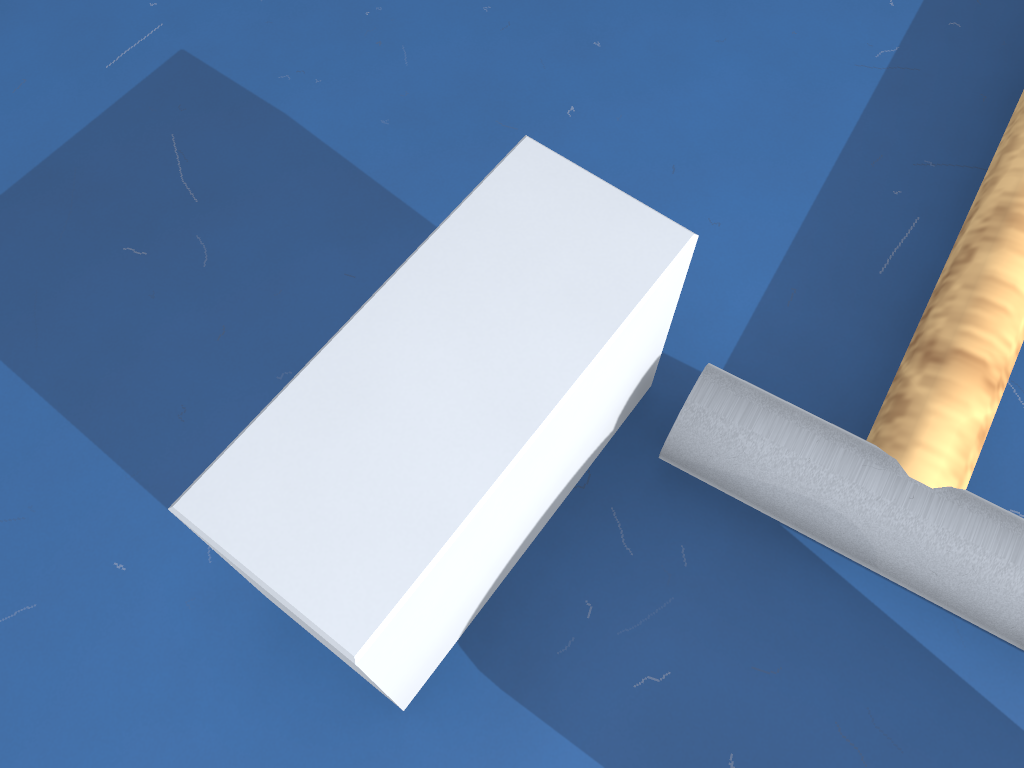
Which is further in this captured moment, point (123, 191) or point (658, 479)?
point (123, 191)

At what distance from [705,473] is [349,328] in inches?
3.78

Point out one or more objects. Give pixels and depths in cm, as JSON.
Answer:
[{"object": "box", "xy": [448, 416], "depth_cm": 16.2}]

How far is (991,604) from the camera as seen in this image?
197 millimetres

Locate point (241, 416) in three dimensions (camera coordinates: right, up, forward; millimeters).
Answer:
(-72, -9, 239)

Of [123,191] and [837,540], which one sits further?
[123,191]

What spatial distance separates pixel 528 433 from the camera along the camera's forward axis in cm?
16.0

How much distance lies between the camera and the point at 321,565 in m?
0.150

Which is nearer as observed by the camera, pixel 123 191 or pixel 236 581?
pixel 236 581

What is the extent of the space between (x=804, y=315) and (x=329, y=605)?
164 millimetres

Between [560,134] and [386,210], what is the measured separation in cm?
6.0

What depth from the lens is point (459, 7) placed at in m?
0.306

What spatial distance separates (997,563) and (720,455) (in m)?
0.063

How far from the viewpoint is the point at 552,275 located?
0.175m

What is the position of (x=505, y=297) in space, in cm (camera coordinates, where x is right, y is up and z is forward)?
(-0.1, 1.7, 17.3)

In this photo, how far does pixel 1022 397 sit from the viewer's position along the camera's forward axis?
24.1 cm

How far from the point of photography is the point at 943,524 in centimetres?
19.9

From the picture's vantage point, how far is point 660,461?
233 millimetres
